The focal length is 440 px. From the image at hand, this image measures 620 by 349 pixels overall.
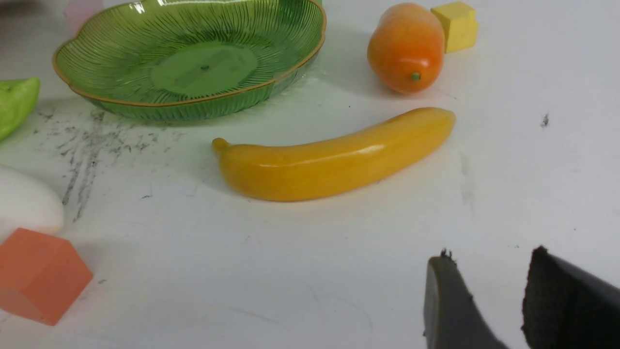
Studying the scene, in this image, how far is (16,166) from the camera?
1.143 ft

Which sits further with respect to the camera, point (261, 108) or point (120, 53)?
point (120, 53)

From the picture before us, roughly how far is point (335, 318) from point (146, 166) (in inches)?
7.70

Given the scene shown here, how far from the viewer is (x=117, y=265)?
27.2 centimetres

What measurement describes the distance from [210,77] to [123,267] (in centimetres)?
22.3

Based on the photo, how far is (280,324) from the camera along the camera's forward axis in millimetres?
237

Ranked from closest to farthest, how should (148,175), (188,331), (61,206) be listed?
(188,331) → (61,206) → (148,175)

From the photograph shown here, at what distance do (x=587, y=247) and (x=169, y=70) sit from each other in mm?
390

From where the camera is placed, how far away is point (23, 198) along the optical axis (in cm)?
26.6

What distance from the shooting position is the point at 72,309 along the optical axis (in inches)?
9.88

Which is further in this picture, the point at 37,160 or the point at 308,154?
the point at 37,160

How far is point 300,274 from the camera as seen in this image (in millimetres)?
260

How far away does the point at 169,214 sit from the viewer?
302 mm

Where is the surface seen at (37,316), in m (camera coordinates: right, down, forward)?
(-0.152, 0.073, 0.238)

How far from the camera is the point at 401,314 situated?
0.778ft

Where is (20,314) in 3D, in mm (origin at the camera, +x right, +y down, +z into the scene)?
(-165, 73, 243)

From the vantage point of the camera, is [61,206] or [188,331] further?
[61,206]

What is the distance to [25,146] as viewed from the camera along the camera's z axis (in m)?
0.37

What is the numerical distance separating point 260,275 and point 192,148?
0.462 ft

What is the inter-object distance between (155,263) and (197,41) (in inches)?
11.67

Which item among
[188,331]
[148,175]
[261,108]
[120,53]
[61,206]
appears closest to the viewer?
[188,331]

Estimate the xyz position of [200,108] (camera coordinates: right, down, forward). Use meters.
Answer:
(-0.093, -0.058, 0.345)

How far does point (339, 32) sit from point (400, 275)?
0.33 meters
